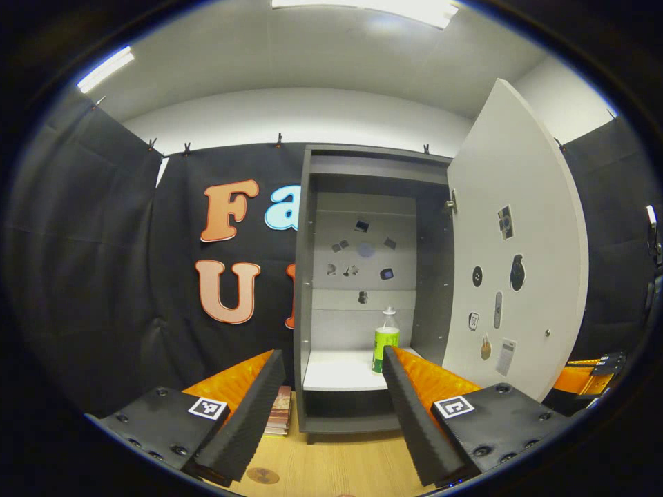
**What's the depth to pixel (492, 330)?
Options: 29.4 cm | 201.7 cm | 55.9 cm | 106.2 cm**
29.4 cm

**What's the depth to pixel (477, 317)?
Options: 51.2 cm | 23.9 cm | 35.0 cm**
35.0 cm

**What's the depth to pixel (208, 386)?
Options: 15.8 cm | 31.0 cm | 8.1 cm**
8.1 cm

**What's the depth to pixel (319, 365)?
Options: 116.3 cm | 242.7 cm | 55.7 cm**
55.7 cm

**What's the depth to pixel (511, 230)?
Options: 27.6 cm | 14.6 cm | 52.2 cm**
27.6 cm

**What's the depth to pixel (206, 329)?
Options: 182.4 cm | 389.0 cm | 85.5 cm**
85.5 cm

